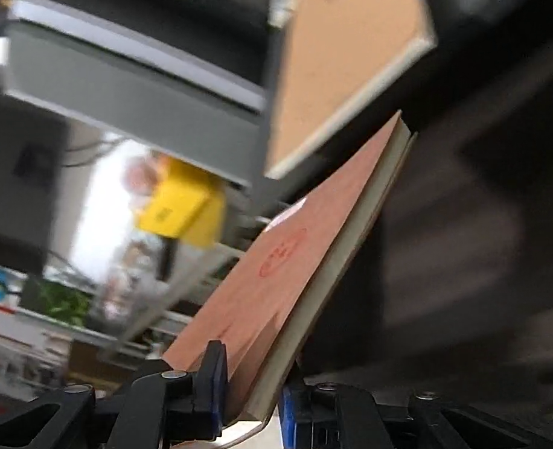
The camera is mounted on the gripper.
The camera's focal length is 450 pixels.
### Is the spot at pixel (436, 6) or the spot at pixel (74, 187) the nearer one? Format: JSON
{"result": "spot at pixel (436, 6)"}

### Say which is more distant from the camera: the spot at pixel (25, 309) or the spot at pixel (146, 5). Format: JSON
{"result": "spot at pixel (25, 309)"}

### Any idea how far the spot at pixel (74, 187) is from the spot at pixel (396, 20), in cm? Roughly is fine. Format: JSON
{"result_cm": 130}

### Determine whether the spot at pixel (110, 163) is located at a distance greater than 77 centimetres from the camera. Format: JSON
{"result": true}

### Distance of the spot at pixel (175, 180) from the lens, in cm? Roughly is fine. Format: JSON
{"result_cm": 99}

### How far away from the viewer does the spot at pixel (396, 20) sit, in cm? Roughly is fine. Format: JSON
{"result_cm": 28}

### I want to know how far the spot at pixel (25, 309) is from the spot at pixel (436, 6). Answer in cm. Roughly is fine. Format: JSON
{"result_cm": 237}

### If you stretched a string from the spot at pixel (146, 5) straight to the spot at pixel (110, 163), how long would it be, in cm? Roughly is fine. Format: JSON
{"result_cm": 67}

